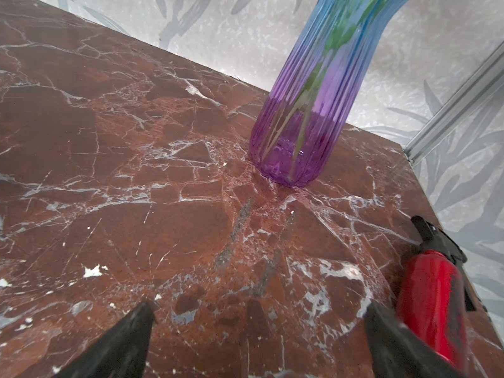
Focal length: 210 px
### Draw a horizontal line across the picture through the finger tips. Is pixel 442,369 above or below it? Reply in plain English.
In the picture, pixel 442,369 is below the finger tips.

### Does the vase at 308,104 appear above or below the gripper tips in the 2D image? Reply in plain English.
In the 2D image, the vase at 308,104 is above the gripper tips.

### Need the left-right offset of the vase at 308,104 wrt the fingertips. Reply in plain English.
Centering the tool tip on the vase at 308,104 calls for a sideways translation of 0.058 m to the right.

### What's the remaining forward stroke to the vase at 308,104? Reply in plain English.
Ignoring sideways offset, the vase at 308,104 is ahead of the fingertips along the approach axis by 0.171 m.

